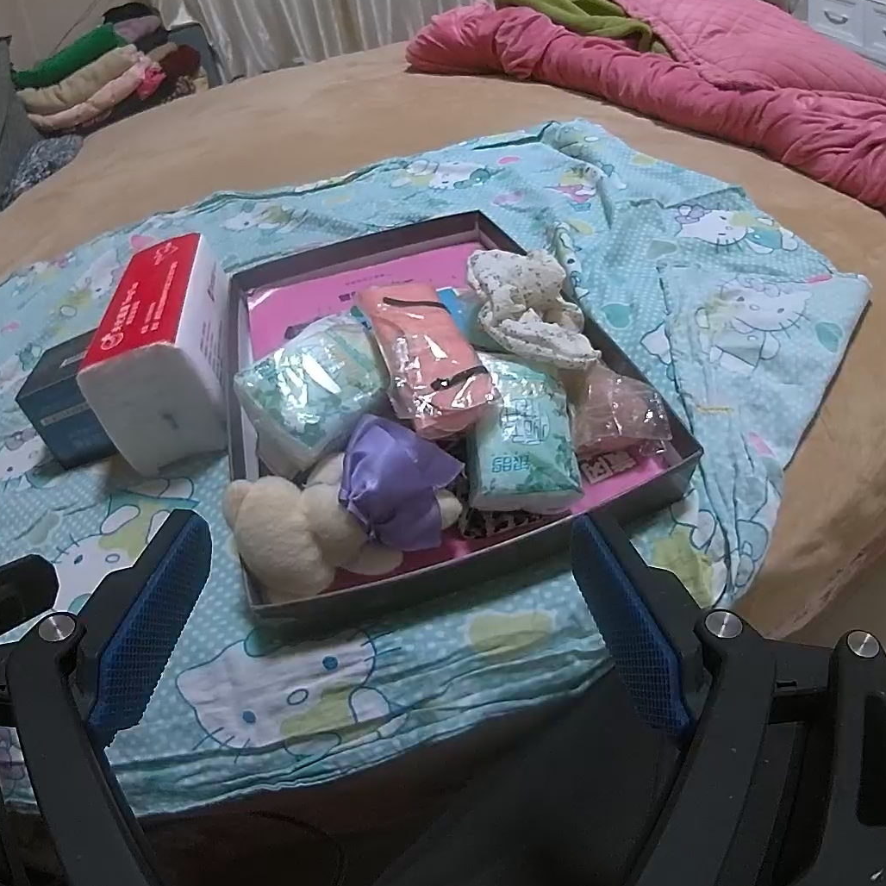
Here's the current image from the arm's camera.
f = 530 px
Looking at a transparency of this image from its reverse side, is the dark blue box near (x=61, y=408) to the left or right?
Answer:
right
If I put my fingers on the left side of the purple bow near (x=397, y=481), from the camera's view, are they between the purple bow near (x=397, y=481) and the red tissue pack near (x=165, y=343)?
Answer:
yes
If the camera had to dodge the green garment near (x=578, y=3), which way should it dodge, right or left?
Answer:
left
